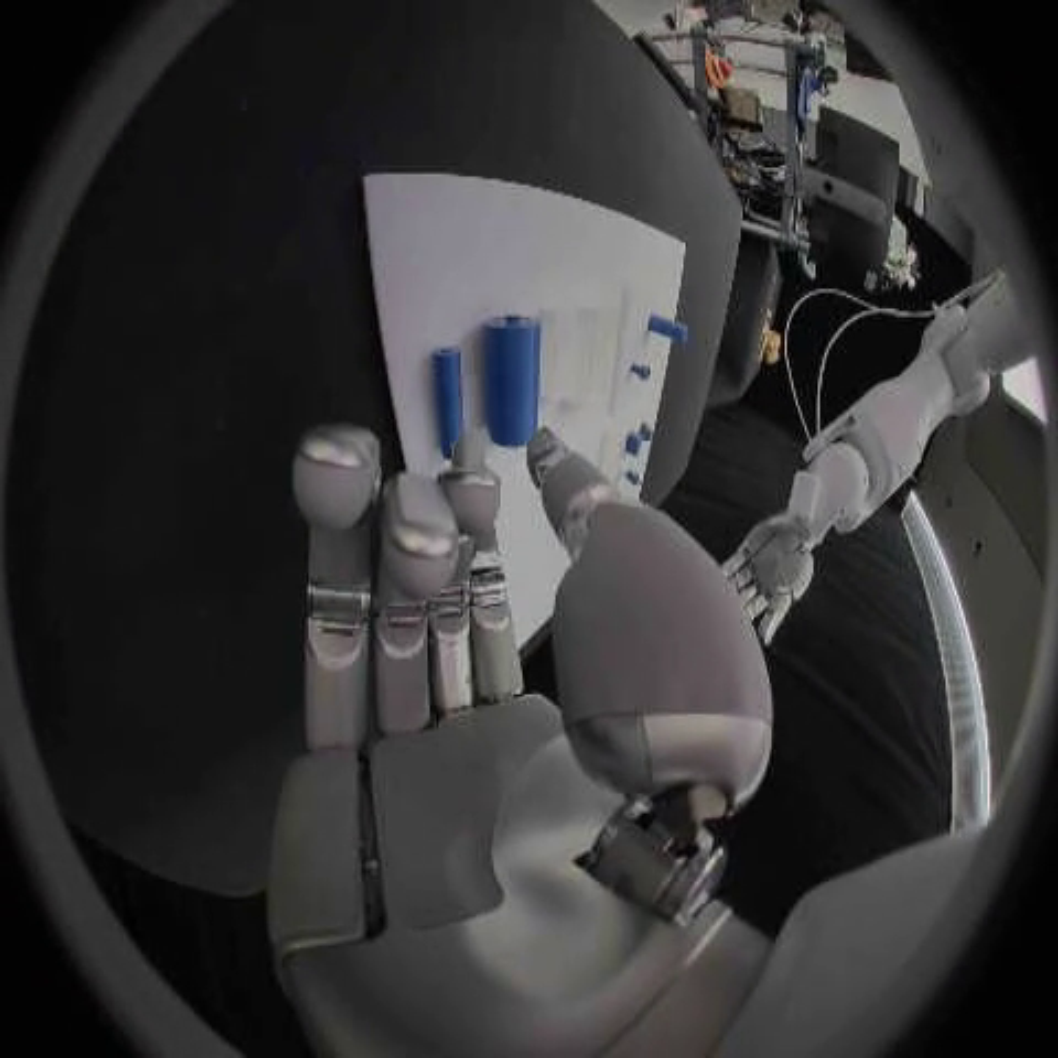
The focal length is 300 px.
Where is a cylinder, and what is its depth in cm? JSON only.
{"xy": [512, 342], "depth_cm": 14.1}
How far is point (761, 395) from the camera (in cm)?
223.5
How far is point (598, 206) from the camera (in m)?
0.17
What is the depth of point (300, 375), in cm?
10.4
